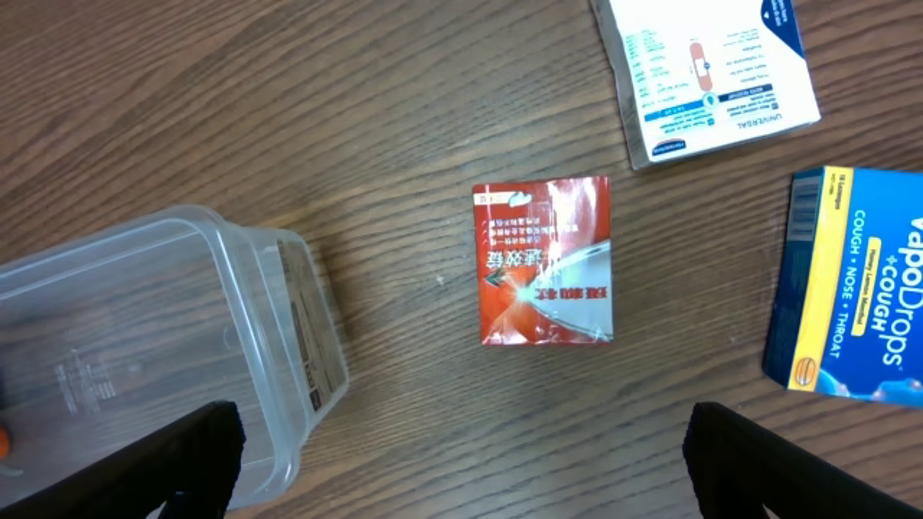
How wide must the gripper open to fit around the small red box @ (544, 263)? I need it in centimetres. roughly 6.9 cm
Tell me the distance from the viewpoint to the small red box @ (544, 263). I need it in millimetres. It's roughly 244 mm from the lens.
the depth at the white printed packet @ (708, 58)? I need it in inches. Approximately 8.6 in.
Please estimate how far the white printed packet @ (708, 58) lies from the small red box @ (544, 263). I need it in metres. About 0.124 m.
